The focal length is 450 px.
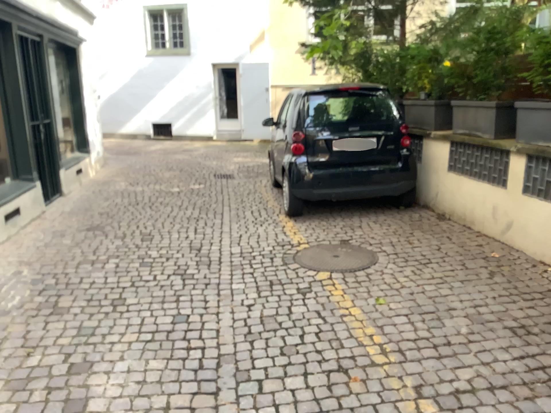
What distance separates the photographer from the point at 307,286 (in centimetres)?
335

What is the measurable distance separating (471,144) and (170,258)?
10.3ft

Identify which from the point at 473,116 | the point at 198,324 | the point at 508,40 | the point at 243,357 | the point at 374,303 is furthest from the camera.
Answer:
the point at 473,116

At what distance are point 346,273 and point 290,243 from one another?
88 cm

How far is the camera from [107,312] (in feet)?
9.68

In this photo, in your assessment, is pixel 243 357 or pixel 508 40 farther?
pixel 508 40

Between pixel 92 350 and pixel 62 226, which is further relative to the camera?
pixel 62 226

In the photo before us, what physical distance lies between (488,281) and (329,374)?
1.64 metres

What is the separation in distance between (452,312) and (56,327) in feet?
8.08

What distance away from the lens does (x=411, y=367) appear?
2.31 metres

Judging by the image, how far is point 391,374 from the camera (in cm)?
226

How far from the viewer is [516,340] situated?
2508mm

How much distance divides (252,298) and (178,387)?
3.41 feet

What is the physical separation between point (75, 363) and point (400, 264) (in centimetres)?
248

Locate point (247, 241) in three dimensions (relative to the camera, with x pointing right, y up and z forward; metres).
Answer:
(-0.23, -0.33, 4.40)

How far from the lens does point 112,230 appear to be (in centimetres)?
469

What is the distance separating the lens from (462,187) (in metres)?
4.68

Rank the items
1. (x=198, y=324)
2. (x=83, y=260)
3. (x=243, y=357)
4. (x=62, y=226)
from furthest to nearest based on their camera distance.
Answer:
1. (x=62, y=226)
2. (x=83, y=260)
3. (x=198, y=324)
4. (x=243, y=357)

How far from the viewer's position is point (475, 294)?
3.07 meters

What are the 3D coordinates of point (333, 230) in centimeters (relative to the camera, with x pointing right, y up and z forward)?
(65, -24, 463)

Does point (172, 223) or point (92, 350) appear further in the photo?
point (172, 223)

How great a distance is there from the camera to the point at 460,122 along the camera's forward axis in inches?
187

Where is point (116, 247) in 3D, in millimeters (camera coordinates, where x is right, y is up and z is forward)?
(-1433, -377, 4172)
